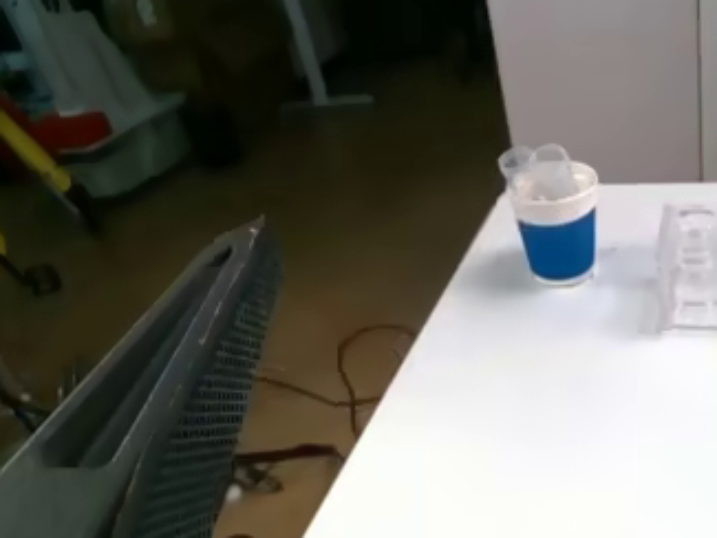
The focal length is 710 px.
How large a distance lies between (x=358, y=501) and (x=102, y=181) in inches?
126.40

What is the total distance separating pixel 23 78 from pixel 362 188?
196.8 cm

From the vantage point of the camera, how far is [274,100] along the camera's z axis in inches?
150.52

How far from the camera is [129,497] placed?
0.076m

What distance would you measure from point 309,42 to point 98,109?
104.4 cm

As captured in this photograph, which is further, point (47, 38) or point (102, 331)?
point (47, 38)

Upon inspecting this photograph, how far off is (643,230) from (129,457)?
64.6cm

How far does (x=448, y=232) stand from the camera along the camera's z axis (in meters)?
2.301

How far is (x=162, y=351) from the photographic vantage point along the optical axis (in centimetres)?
9.4

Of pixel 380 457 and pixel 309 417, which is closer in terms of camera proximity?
pixel 380 457

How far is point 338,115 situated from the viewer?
136.88 inches

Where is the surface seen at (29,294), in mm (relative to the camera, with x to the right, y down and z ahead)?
(-1137, 91, 2746)

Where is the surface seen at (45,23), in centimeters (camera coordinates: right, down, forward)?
(-134.9, -108.1, 340.9)

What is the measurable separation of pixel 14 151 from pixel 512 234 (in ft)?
8.574

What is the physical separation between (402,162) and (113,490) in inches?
110.47

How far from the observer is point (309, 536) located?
0.471 metres

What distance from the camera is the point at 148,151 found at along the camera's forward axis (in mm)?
3502

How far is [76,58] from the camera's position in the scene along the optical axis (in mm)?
3521

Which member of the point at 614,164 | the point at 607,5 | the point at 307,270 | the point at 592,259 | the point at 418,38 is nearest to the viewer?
the point at 592,259

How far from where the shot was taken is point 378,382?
179.3cm

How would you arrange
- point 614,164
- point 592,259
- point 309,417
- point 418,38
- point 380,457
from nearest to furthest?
point 380,457
point 592,259
point 614,164
point 309,417
point 418,38

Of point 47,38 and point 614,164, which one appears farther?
point 47,38

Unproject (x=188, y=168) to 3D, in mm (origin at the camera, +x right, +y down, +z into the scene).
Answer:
(-747, -454, 3412)
